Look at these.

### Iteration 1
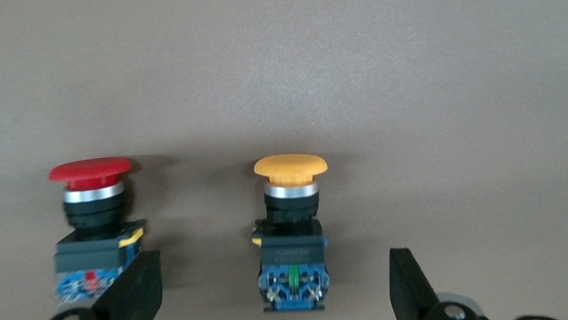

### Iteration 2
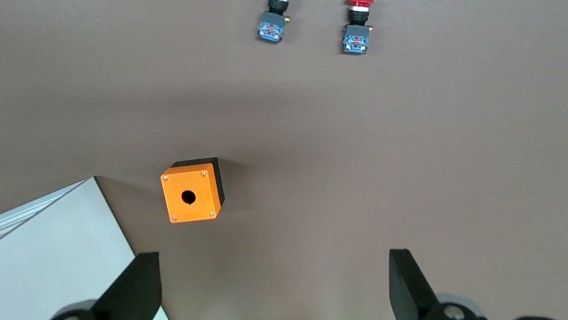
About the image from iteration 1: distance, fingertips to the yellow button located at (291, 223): 4.4 cm.
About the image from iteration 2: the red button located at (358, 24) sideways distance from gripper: Right 9.7 cm.
